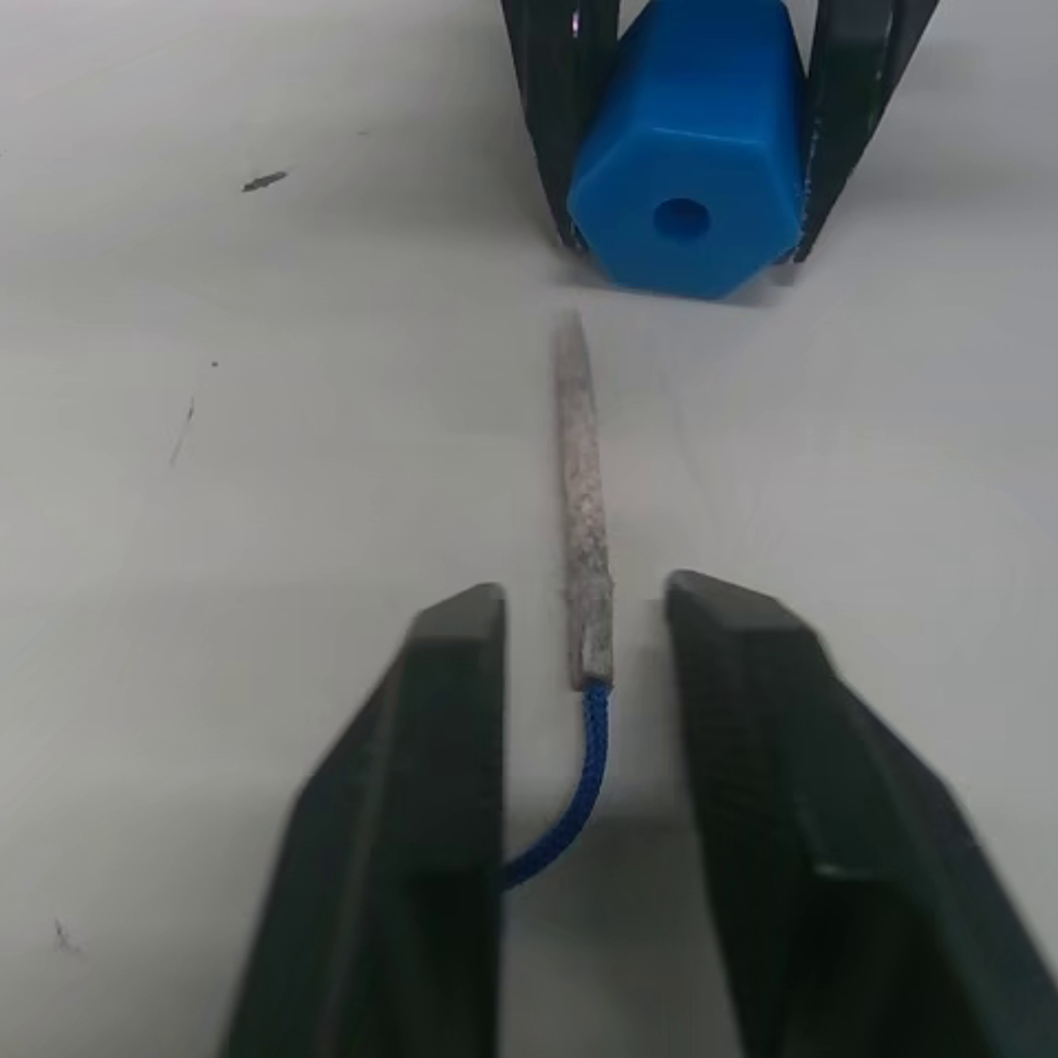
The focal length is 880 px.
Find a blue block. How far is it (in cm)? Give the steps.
Pixel: (684, 192)
Opposite edges: (583, 148), (799, 148)
Apparent size = 799 − 583 = 216 px
Actual size ≈ 2.8 cm
Distance = focal length × actual size / apparent size = 880 × 2.8 / 216 = 11.4 cm
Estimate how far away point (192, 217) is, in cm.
14.6
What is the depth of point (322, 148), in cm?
15.0
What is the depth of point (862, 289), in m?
0.13
